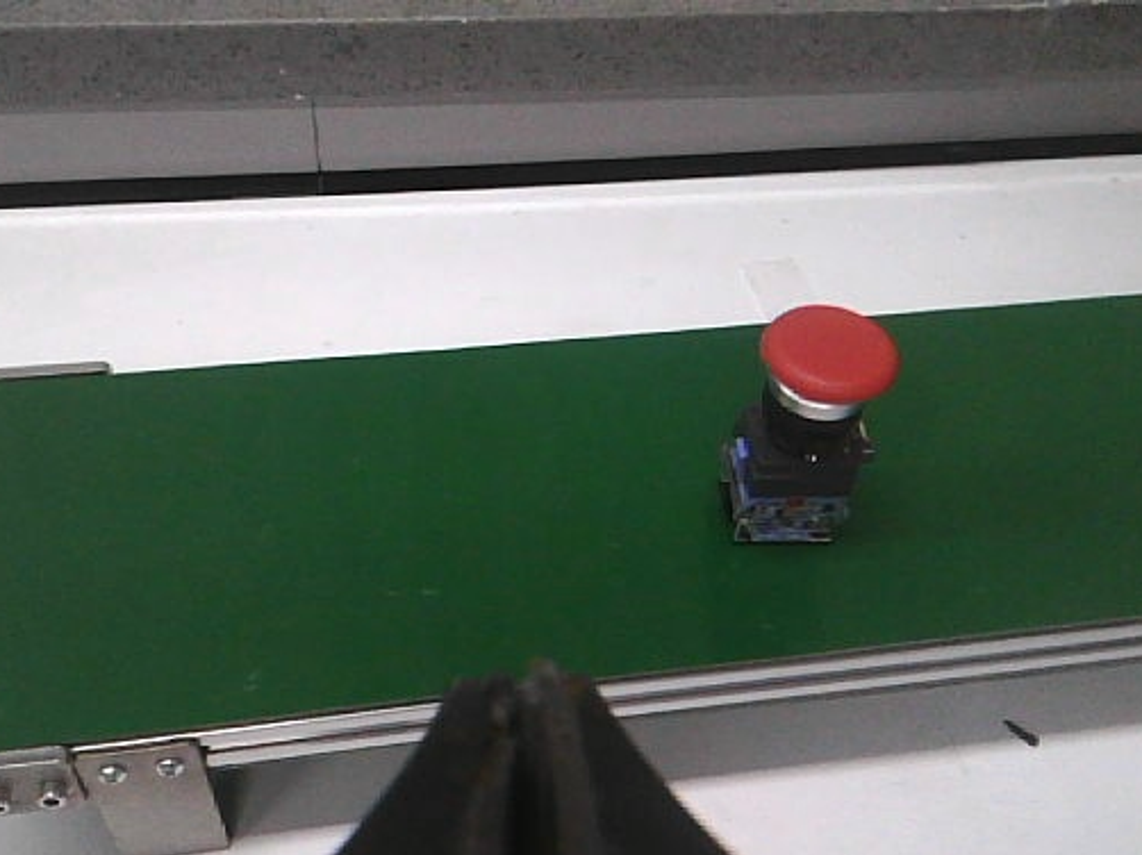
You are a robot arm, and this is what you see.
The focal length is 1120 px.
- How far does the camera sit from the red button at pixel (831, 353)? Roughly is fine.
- 33 cm.
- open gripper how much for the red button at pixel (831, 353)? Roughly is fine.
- 4 cm.
